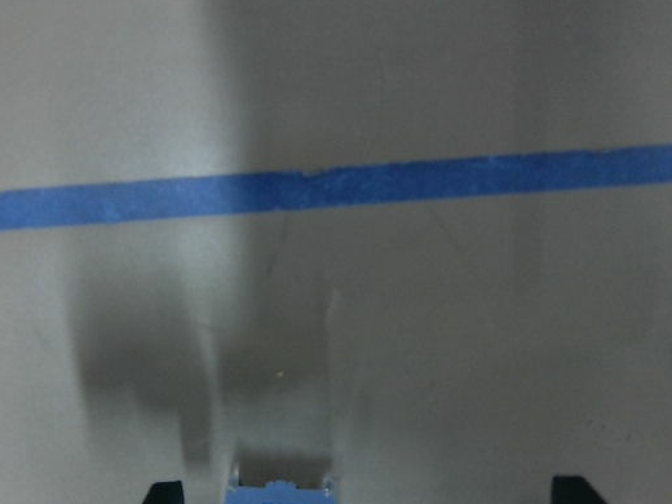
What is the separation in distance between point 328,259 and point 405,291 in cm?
2.2

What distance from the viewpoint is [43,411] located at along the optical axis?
15.8cm

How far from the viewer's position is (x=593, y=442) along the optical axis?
17.4 centimetres

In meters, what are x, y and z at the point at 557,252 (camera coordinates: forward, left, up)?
(0.162, -0.059, 0.000)

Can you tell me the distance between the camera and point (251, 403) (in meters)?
0.163

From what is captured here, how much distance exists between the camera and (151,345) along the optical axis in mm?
157

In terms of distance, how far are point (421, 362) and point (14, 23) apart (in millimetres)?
131

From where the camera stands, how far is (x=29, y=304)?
0.152 metres

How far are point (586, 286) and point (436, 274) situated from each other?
41mm

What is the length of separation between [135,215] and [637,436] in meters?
0.154

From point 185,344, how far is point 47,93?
7.0cm

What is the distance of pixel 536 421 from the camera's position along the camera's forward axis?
17.1 centimetres

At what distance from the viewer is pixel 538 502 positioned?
0.177m

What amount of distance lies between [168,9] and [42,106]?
0.038m

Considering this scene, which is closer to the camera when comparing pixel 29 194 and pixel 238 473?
pixel 29 194

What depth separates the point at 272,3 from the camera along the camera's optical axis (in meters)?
0.143

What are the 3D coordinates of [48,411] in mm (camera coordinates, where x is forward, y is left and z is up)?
(158, 78, -43)

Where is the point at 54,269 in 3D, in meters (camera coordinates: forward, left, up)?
(0.150, 0.072, -0.004)

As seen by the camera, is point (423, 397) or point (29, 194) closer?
point (29, 194)

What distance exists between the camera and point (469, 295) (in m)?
0.162
